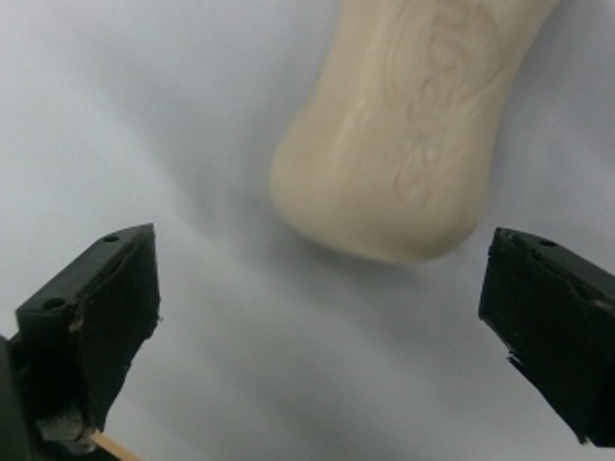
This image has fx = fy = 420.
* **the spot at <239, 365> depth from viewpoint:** 6 inches.
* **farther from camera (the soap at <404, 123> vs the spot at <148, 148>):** The spot at <148, 148>.
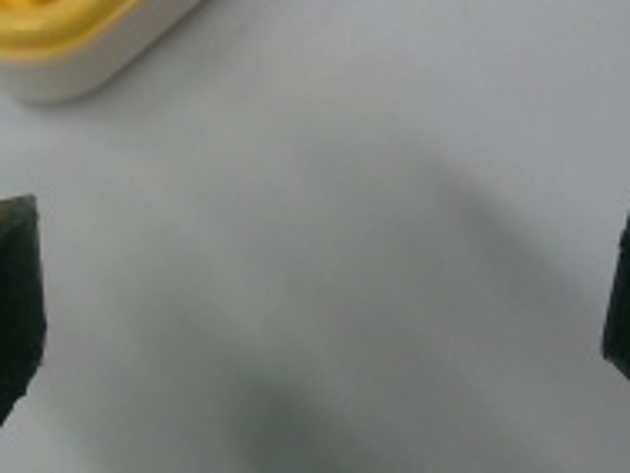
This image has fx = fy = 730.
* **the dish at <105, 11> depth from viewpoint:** 6 inches.
